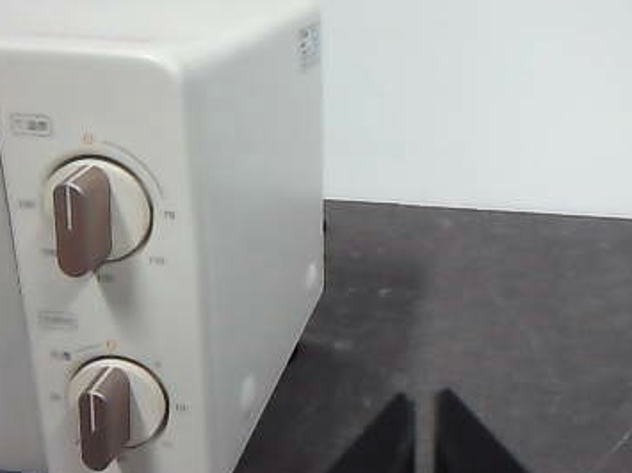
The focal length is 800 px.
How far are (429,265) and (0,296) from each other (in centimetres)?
36.6

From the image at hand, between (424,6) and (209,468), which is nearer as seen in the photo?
(209,468)

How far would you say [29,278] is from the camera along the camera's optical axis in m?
0.293

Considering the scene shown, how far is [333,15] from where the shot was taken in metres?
0.695

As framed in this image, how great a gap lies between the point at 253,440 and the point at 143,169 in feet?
0.623

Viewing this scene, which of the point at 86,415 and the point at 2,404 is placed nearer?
the point at 86,415

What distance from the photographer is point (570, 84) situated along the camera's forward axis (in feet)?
2.215

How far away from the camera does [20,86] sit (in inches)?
10.51

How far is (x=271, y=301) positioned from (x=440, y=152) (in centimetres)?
38.6

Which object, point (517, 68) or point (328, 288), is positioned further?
point (517, 68)

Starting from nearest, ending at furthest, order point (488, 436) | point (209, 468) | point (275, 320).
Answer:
point (488, 436) → point (209, 468) → point (275, 320)

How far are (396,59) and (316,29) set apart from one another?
0.951 feet

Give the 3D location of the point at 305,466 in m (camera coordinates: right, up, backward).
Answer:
(-0.005, -0.110, -0.389)

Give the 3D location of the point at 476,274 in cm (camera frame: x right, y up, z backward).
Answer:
(12.0, -2.9, -59.5)

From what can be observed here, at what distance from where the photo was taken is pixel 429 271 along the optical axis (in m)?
0.600

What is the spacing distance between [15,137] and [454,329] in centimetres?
31.7

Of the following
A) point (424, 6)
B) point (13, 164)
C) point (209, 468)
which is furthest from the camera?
point (424, 6)

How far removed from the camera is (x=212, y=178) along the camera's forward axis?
0.931 ft

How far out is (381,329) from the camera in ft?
1.691

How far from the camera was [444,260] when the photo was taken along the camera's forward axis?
2.039ft

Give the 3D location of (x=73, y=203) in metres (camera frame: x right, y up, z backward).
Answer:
(-0.073, 0.010, -0.258)

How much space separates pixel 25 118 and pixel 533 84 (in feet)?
1.663

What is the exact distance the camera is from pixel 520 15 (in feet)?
2.174
